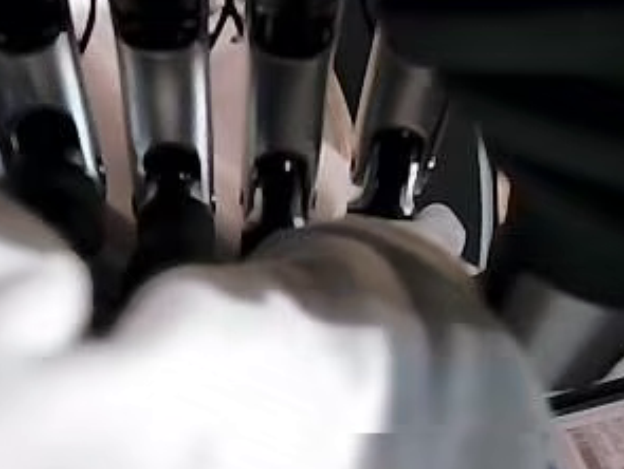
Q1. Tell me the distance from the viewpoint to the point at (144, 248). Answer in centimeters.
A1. 12.3

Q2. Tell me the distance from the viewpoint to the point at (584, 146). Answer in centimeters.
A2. 7.1

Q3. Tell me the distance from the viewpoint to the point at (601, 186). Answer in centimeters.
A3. 7.3

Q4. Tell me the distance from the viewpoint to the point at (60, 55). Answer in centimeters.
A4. 10.5

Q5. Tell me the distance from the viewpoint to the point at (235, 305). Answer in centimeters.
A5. 8.6

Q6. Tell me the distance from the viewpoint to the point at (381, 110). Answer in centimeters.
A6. 14.4

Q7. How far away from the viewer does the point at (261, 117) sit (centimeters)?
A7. 13.8

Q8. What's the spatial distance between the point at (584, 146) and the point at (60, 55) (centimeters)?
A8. 7.5

